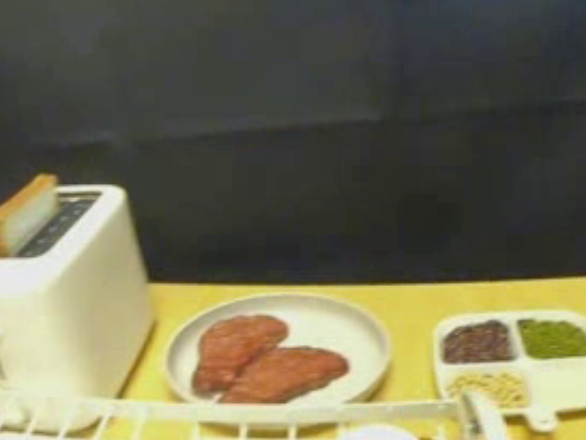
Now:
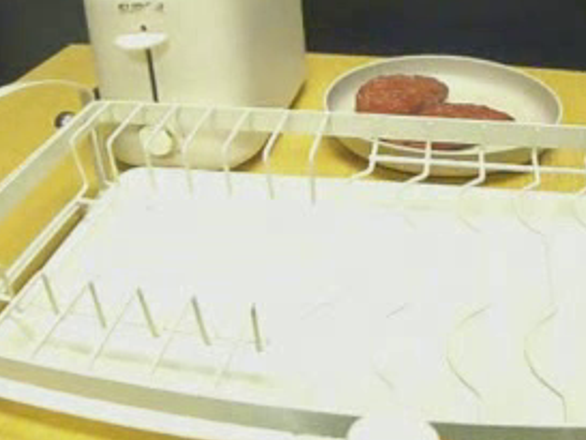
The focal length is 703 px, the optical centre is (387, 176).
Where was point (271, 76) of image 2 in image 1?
[111, 341]
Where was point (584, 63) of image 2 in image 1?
[426, 272]
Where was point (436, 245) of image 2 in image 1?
out of view
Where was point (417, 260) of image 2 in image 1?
out of view
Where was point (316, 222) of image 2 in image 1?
out of view
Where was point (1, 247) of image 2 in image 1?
out of view
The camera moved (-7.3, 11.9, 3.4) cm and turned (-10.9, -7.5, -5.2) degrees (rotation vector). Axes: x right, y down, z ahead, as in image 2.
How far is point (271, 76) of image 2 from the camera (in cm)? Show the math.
Same point in image 1: (111, 341)
Lens distortion: too large to triangulate
Depth ≈ 51.9 cm
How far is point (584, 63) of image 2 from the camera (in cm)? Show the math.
Same point in image 1: (426, 272)
Lens distortion: too large to triangulate
Depth ≈ 81.1 cm
